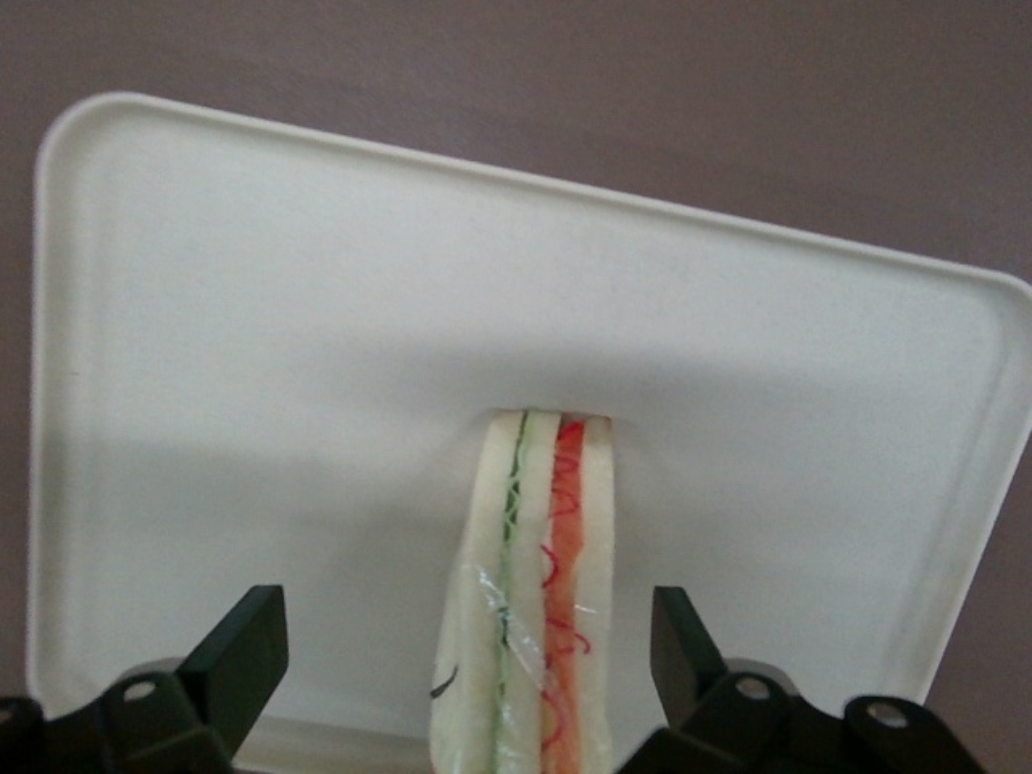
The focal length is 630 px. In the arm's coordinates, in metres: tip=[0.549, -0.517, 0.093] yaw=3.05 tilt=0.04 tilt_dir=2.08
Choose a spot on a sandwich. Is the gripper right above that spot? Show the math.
Sandwich: pixel (540, 599)
Where the gripper would land: (478, 537)
Offset right in the image ≈ 0.020 m
Offset up in the image ≈ -0.016 m
Image right, in the arm's axes = (cos(yaw), sin(yaw)) = (cos(3.05), sin(3.05)) = (-0.996, 0.091)
Image up, in the arm's axes = (-sin(yaw), cos(yaw)) = (-0.091, -0.996)
Move = offset right × image right + offset up × image up = 0.020 × (-0.996, 0.091) + (-0.016) × (-0.091, -0.996) = (-0.018, 0.018) m
Goal = tip + move = (0.549, -0.517) + (-0.018, 0.018) = (0.531, -0.499) m
Distance to move = √((-0.018)² + 0.018²) = 0.025 m
Lined up (within 0.02 m)? 0.025 ≥ 0.02, so no
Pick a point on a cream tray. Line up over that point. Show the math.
Cream tray: pixel (291, 355)
Where the gripper would land: (478, 537)
Offset right in the image ≈ -0.072 m
Offset up in the image ≈ 0.052 m
Image right, in the arm's axes = (cos(yaw), sin(yaw)) = (cos(3.05), sin(3.05)) = (-0.996, 0.091)
Image up, in the arm's axes = (-sin(yaw), cos(yaw)) = (-0.091, -0.996)
Move = offset right × image right + offset up × image up = -0.072 × (-0.996, 0.091) + 0.052 × (-0.091, -0.996) = (0.067, -0.058) m
Goal = tip + move = (0.549, -0.517) + (0.067, -0.058) = (0.616, -0.575) m
Distance to move = √(0.067² + (-0.058)²) = 0.089 m
Already lined up (within 0.02 m)? 0.089 ≥ 0.02, so no
